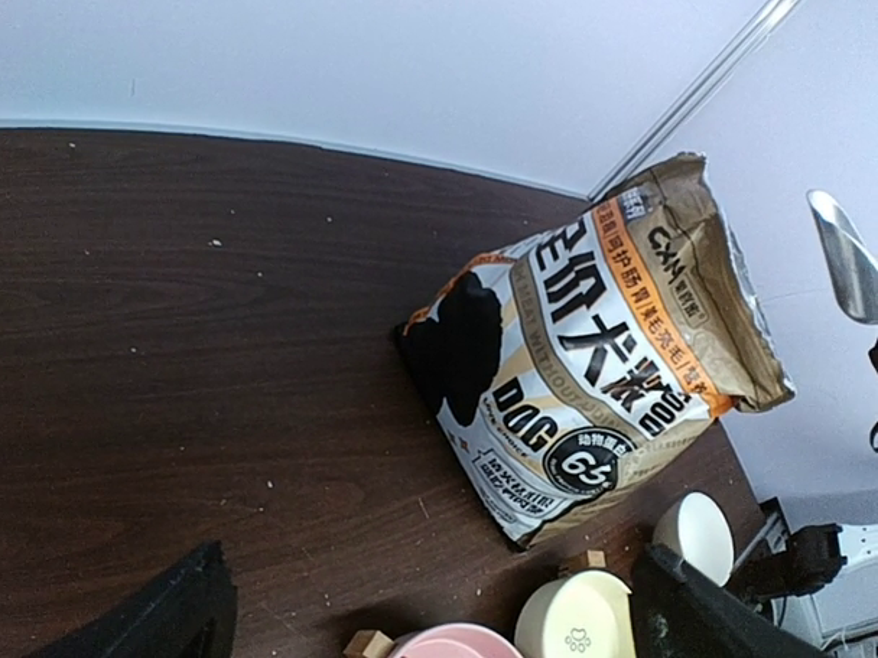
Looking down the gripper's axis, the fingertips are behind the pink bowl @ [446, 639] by 0.117 m.
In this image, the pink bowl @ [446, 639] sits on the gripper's right.
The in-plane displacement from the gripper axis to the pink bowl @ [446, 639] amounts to 0.011 m right and 0.240 m down.
